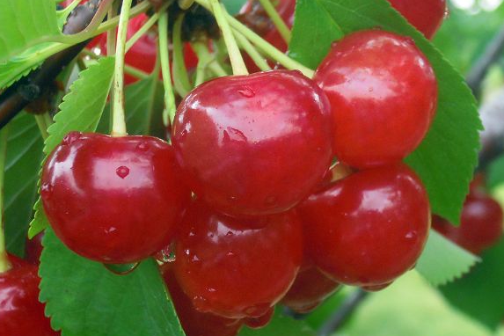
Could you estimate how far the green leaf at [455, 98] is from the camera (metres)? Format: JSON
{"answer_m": 0.190}

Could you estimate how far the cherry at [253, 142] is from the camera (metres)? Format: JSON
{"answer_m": 0.163}

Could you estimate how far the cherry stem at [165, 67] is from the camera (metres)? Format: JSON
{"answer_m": 0.186}

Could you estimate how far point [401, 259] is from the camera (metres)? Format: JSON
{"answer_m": 0.180}

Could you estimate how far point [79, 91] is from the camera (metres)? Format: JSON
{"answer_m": 0.174}

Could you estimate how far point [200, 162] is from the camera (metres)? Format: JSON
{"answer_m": 0.164}

